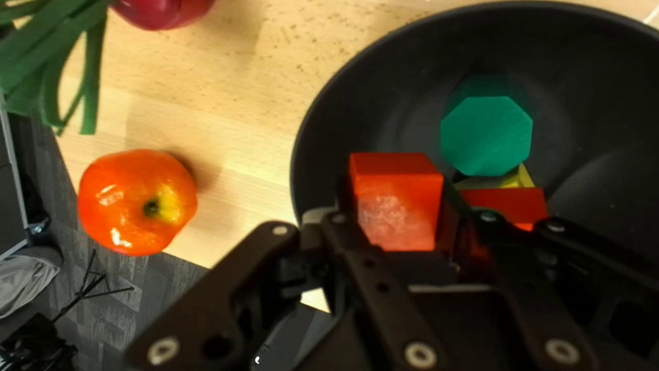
**Planning a pinch grasp on the red block at 397,178: how wide is it (centimetres)?**
roughly 3.4 cm

